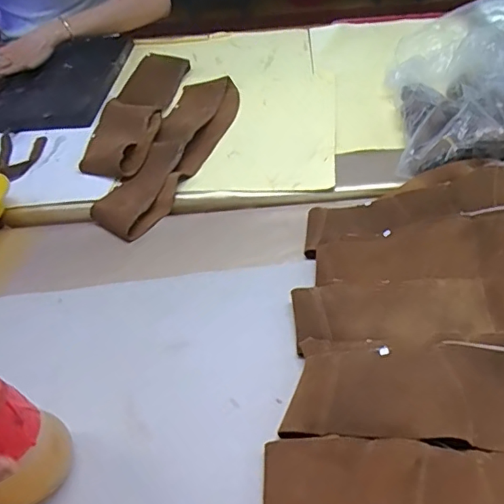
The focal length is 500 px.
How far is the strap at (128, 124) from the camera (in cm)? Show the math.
Opposite edges: (163, 55), (103, 176)
Actual span: about 21.5 cm
Apparent span = sqrt((163 - 103)^2 + (176 - 55)^2) = 135 px
Distance from the camera = focal length * actual span / apparent span = 500 * 21.5 / 135 = 79.6 cm
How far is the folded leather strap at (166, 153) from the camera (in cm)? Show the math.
Opposite edges: (231, 80), (112, 234)
Actual span: about 29.0 cm
Apparent span = sqrt((231 - 112)^2 + (234 - 80)^2) = 195 px
Distance from the camera = focal length * actual span / apparent span = 500 * 29.0 / 195 = 74.4 cm
